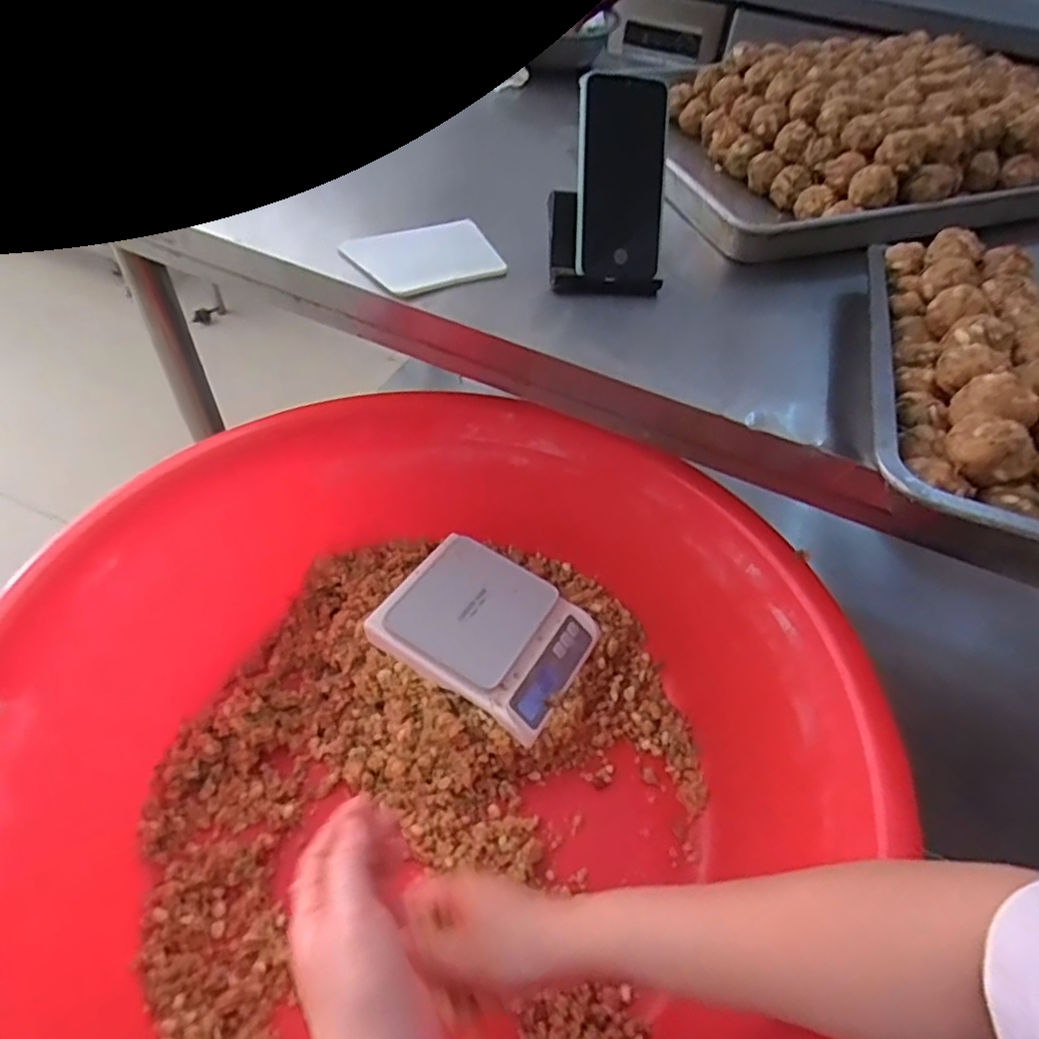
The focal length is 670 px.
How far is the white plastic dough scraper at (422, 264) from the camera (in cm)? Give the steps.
Edge pixels: (339, 248), (506, 271)
Actual size parallel to the image plane ~ 14.7 cm
Size in the image = sqrt((506 - 339)**2 + (271 - 248)**2) = 169 px
Depth = focal length * actual size / size in the image = 670 * 14.7 / 169 = 58.3 cm
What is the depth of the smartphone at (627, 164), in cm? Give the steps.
Edge pixels: (624, 73), (618, 281)
Actual size parallel to the image plane ~ 17.5 cm
Size in the image = sqrt((624 - 618)**2 + (281 - 73)**2) = 208 px
Depth = focal length * actual size / size in the image = 670 * 17.5 / 208 = 56.4 cm
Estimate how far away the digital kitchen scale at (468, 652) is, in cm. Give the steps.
Edge pixels: (407, 576), (570, 686)
Actual size parallel to the image plane ~ 18.6 cm
Size in the image = sqrt((570 - 407)**2 + (686 - 576)**2) = 197 px
Depth = focal length * actual size / size in the image = 670 * 18.6 / 197 = 63.3 cm
